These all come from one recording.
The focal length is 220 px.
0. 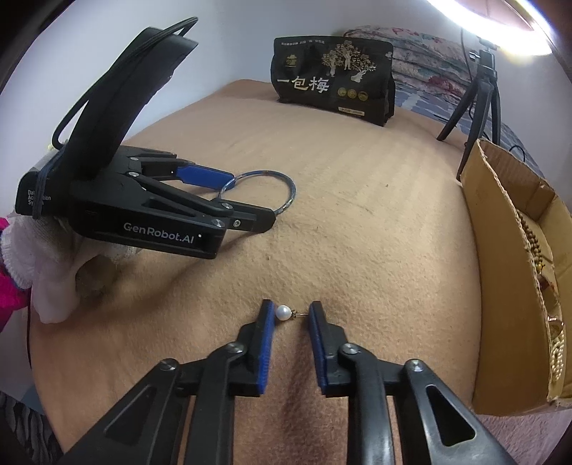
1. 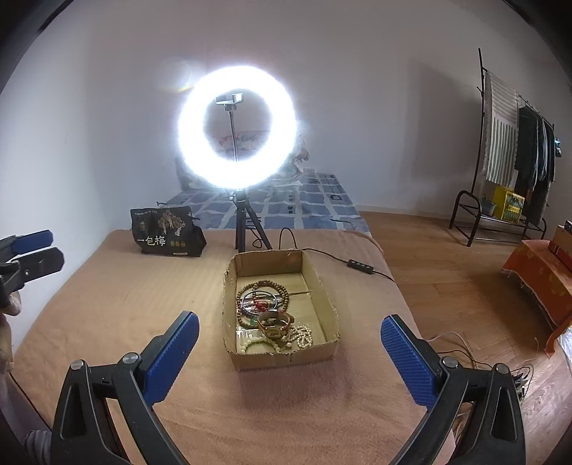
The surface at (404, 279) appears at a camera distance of 1011 millimeters.
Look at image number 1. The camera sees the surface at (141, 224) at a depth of 553 millimeters.
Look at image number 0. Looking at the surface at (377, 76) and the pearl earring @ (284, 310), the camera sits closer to the pearl earring @ (284, 310).
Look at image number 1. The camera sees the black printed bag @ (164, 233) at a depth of 560 millimeters.
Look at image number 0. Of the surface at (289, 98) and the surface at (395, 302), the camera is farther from the surface at (289, 98).
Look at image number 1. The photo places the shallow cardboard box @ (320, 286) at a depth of 402 millimeters.
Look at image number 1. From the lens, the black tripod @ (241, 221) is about 508 millimeters away.
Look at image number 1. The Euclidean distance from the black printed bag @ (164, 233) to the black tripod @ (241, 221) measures 249 millimeters.
